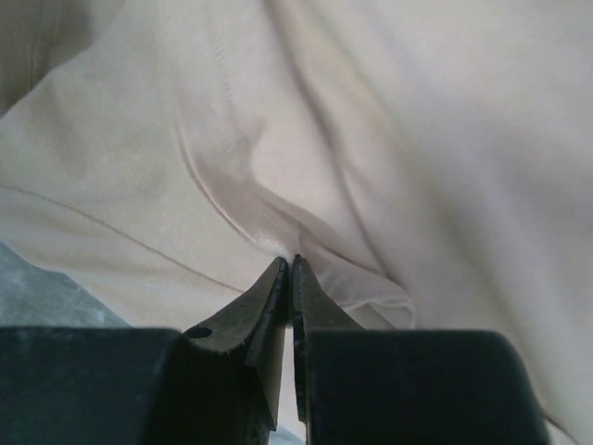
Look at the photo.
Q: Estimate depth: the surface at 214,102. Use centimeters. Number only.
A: 15.0
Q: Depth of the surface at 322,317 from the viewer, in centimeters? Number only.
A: 8.5
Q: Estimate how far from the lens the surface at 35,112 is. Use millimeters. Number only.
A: 164
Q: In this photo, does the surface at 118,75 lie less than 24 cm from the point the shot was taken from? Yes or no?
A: Yes
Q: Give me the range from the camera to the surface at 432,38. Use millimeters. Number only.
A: 135
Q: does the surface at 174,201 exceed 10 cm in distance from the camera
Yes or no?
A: Yes
